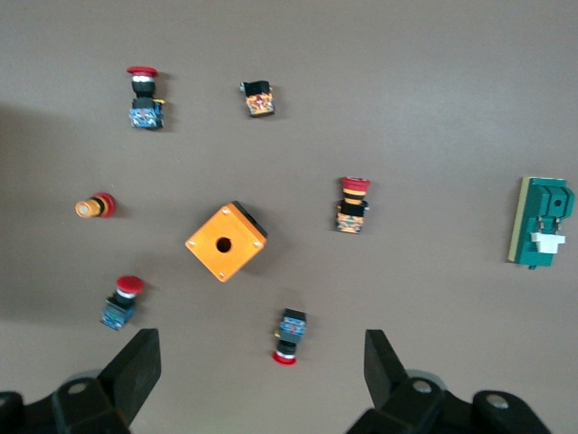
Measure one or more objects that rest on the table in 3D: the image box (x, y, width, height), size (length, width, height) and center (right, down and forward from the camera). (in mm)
- green plastic device: [508, 177, 66, 92]; [119, 48, 46]; [336, 8, 465] mm
- small toy figure: [239, 80, 36, 38]; [44, 38, 31]; [-40, -156, 467] mm
- small toy figure: [126, 66, 39, 63]; [78, 42, 29]; [-191, -160, 477] mm
- small toy figure: [336, 177, 34, 56]; [75, 37, 32]; [88, -18, 484] mm
- small toy figure: [75, 192, 41, 26]; [33, 29, 48]; [-272, -17, 499] mm
- small toy figure: [272, 308, 34, 58]; [85, 40, 29]; [0, 182, 528] mm
- small toy figure: [101, 276, 43, 55]; [80, 39, 34]; [-252, 129, 532] mm

